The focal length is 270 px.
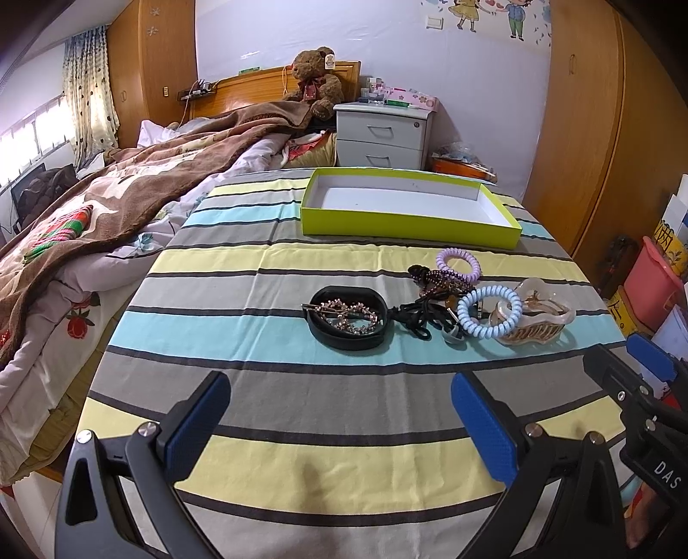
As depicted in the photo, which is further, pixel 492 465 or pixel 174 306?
pixel 174 306

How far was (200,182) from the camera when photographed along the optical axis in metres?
0.60

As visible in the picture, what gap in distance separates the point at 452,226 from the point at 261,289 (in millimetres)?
219

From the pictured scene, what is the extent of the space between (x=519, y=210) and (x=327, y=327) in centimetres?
43.5

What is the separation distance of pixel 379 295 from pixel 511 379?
0.428 feet

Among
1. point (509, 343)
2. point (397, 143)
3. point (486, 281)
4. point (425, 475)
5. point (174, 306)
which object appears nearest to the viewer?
point (425, 475)

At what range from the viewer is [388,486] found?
0.12 m

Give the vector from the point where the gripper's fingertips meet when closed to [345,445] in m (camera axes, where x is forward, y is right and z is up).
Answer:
(0.012, 0.004, -0.056)

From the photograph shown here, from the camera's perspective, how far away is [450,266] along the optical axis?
266 millimetres

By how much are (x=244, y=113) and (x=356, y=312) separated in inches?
51.48

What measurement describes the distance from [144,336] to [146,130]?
207.1cm

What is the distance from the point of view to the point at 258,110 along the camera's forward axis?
98.6 cm

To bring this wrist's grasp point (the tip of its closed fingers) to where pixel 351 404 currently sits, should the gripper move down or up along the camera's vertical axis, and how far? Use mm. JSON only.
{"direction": "down", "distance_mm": 36}

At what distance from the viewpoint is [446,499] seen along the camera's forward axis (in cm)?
11.3

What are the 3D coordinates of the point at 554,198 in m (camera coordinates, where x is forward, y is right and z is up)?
(0.773, 0.887, 0.407)

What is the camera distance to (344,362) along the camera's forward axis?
186 mm

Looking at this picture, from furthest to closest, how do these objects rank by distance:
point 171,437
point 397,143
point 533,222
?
point 397,143, point 533,222, point 171,437

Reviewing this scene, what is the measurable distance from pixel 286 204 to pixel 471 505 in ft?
1.28

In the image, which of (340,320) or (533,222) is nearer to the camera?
(340,320)

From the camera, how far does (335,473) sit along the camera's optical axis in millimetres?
129

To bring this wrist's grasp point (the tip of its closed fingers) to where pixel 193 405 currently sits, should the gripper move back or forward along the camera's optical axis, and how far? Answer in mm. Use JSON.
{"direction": "back", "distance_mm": 51}

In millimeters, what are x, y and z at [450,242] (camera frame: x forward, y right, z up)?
(296, 134, 64)

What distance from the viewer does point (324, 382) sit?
0.17 meters

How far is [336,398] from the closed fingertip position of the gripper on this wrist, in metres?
0.05

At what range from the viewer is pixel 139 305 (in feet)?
0.72

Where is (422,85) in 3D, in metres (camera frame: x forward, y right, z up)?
(1.062, 0.455, 1.157)

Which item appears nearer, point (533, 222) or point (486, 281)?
point (486, 281)
